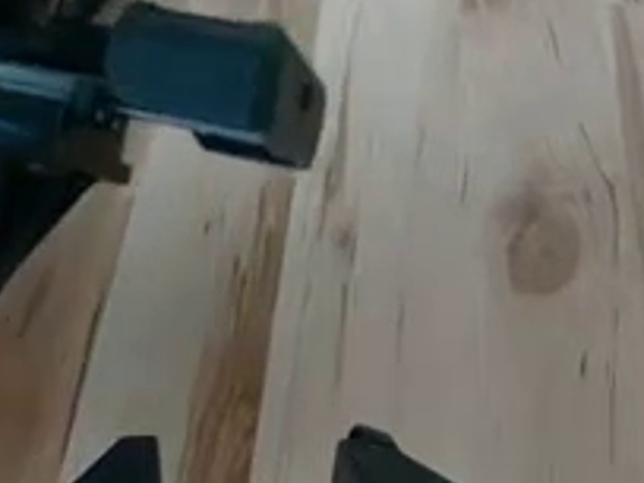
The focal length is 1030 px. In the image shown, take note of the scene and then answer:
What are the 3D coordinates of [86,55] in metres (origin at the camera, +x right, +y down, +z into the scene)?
(-0.049, -0.038, 0.209)

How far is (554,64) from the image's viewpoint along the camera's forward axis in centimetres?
31.1

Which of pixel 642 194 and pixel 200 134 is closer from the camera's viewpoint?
pixel 200 134

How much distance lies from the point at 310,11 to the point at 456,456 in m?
0.163

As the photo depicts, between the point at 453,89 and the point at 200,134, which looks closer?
the point at 200,134

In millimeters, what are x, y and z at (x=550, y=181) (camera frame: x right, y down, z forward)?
(58, -15, 281)

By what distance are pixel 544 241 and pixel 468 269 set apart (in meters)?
0.021

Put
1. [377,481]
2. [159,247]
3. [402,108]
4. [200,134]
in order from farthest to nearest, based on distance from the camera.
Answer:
[402,108]
[159,247]
[200,134]
[377,481]

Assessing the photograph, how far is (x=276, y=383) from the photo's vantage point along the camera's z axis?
0.240m

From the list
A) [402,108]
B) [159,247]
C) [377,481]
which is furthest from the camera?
[402,108]

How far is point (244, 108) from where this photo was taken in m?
0.191

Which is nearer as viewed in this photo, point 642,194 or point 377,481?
point 377,481

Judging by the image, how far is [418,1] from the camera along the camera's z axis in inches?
13.09

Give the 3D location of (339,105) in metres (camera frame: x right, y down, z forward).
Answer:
(0.004, -0.039, 0.303)

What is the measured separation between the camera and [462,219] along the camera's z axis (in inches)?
10.76

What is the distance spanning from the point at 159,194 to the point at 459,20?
110mm

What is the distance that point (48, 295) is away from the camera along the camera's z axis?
0.259 metres

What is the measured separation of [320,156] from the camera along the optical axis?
11.40 inches

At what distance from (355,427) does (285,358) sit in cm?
2.5

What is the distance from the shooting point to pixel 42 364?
0.244 metres

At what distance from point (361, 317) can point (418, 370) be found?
20 millimetres

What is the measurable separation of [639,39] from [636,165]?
0.052 meters

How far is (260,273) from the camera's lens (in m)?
0.262
